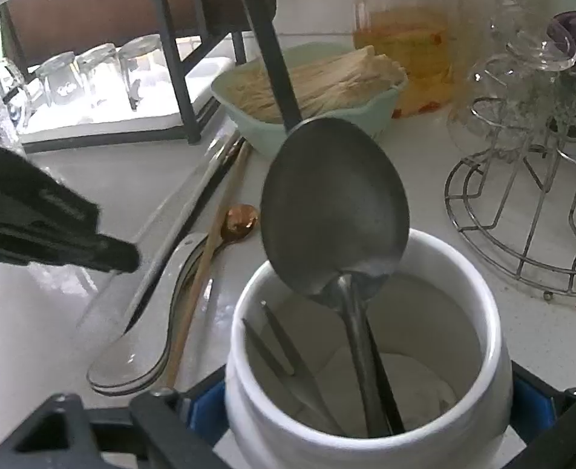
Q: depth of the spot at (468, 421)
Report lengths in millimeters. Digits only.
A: 78
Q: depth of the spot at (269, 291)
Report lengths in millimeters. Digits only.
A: 112
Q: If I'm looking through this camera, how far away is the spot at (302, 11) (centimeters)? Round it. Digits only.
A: 47
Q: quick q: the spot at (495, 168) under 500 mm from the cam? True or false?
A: true
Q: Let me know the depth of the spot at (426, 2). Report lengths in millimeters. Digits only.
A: 345
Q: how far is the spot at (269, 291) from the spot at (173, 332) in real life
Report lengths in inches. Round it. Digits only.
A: 6
